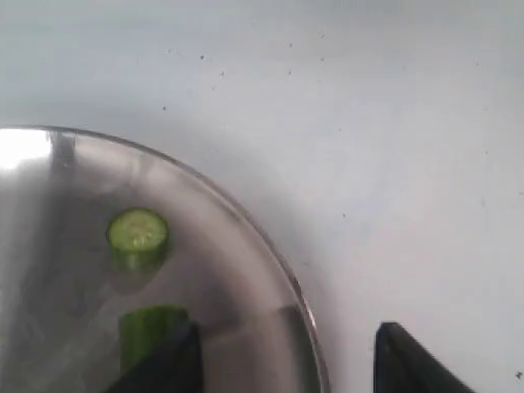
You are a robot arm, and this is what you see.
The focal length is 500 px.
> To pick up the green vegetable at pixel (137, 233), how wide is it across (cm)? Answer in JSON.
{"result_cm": 2.6}
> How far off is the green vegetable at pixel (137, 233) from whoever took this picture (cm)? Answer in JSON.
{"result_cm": 23.0}
